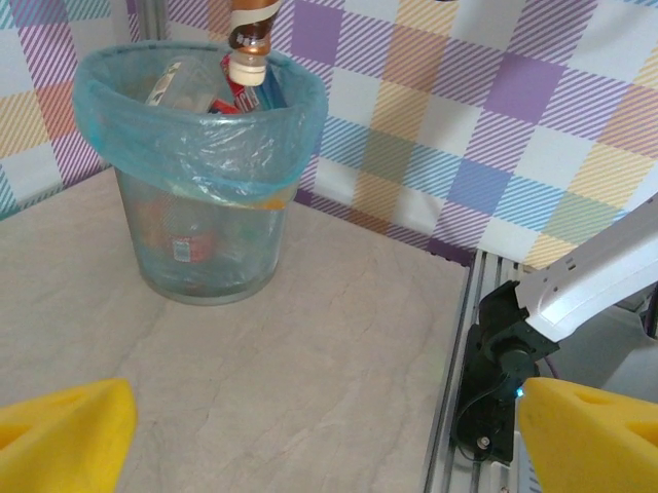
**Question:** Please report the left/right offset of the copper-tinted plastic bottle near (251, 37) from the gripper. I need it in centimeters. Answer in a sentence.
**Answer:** With respect to the gripper tips, the lateral displacement of the copper-tinted plastic bottle near (251, 37) is 6.8 centimeters to the left.

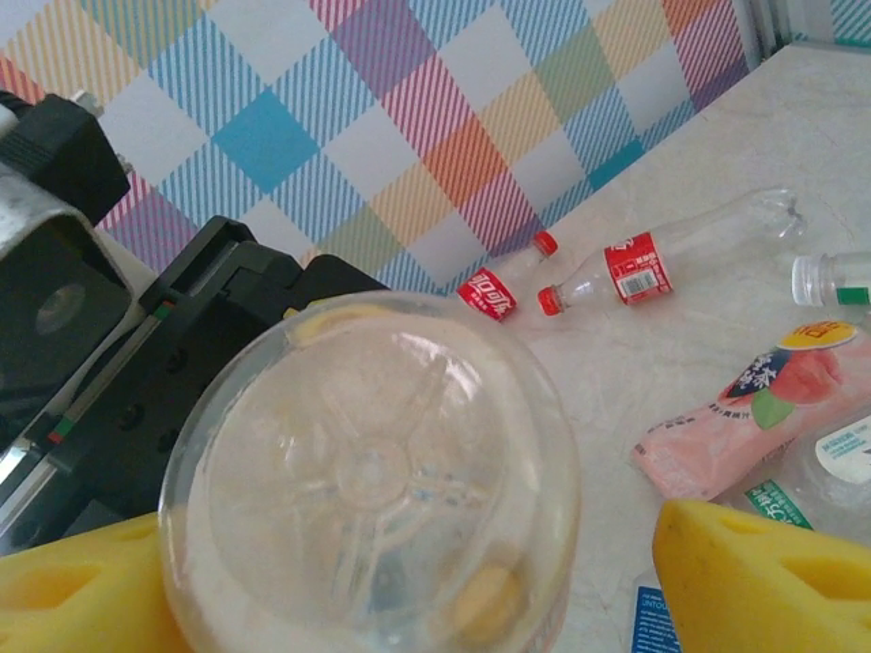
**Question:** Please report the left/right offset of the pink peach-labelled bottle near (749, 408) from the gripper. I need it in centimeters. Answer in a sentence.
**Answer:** With respect to the gripper tips, the lateral displacement of the pink peach-labelled bottle near (749, 408) is 21.3 centimeters to the right.

